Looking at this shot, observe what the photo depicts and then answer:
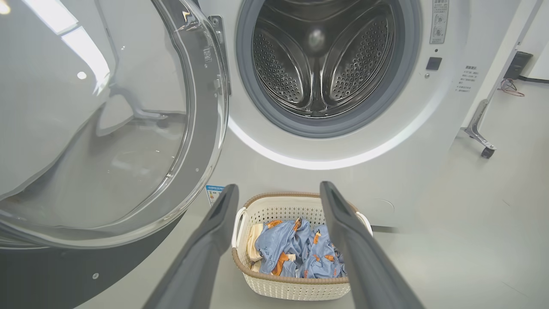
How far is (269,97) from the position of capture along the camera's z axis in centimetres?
45.1

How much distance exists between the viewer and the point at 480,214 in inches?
26.99

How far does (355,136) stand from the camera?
0.477m

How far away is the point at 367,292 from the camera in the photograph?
60 millimetres

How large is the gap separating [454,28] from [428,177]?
1.025 ft

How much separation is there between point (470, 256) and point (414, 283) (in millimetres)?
216

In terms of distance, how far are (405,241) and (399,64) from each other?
49.3 cm

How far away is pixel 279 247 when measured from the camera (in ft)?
1.628

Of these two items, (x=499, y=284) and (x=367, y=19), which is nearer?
(x=367, y=19)

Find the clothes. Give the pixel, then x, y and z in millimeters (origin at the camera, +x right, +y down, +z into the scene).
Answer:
(300, 253), at (59, 220, 511)

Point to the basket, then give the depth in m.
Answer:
(300, 291), 0.407 m

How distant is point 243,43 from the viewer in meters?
0.388

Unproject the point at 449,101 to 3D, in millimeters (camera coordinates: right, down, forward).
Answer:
(333, -120, 392)

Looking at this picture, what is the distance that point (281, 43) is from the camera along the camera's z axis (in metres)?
0.398

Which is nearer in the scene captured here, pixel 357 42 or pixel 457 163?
pixel 357 42

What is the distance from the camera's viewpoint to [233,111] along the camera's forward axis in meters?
0.474

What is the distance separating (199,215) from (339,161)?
0.461 meters

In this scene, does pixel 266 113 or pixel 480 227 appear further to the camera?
pixel 480 227

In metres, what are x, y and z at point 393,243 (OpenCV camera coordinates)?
(0.338, 0.230, 0.599)
